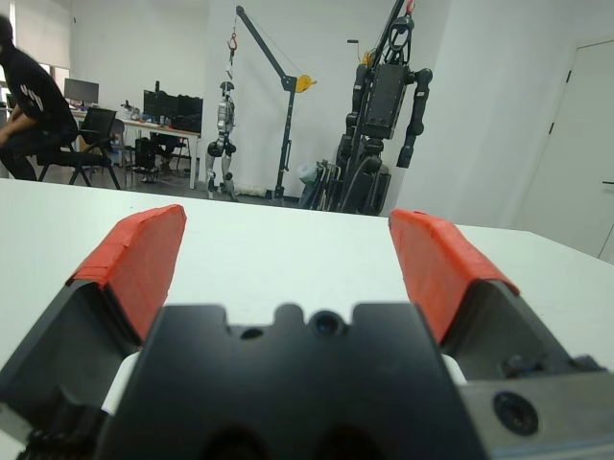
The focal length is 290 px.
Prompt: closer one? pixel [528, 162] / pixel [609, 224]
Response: Pixel [609, 224], it seems.

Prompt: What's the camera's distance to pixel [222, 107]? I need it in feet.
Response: It's 8.9 ft away.

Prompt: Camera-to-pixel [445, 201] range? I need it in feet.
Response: 10.1 ft.

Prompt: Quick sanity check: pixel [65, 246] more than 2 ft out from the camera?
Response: No.

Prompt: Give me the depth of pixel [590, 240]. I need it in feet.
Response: 7.8 ft from the camera.

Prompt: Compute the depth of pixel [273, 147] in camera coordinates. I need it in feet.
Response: 10.6 ft, roughly.

